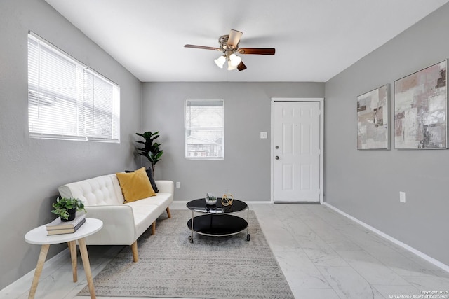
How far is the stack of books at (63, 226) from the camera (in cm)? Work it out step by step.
Opposite edges: (46, 229), (85, 220)
True size: about 27.7 cm
Size in pixels = sqrt((85 - 46)^2 + (229 - 220)^2) = 40 px
Focal length: about 210 px
Depth = focal length * true size / size in pixels = 210 * 27.7 / 40 = 145.4 cm
